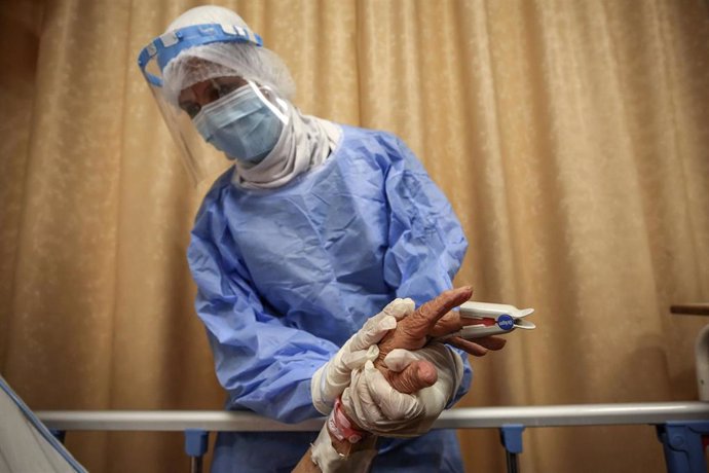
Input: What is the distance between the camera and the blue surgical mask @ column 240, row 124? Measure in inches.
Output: ~35.2in
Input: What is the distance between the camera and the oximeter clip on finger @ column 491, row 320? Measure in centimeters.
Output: ~63.2cm
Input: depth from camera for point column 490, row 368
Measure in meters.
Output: ~1.115m
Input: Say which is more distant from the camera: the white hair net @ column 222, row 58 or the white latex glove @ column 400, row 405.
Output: the white hair net
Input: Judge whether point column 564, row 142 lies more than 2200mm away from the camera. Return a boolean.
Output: false
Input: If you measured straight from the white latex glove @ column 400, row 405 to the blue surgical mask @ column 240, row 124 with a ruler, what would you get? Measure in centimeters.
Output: ~52.6cm
